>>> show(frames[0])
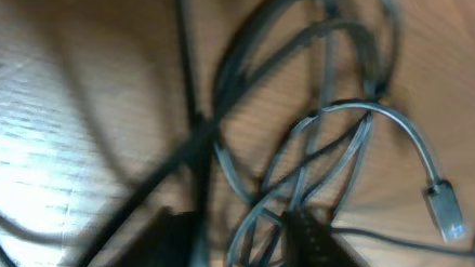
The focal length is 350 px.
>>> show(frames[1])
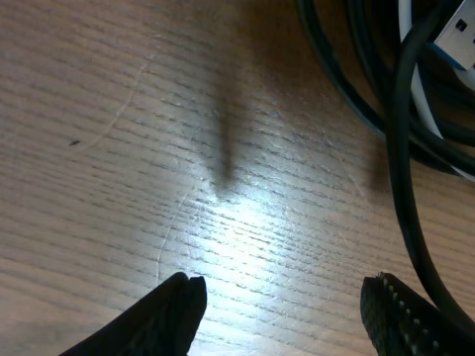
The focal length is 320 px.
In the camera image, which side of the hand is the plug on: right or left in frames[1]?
Right
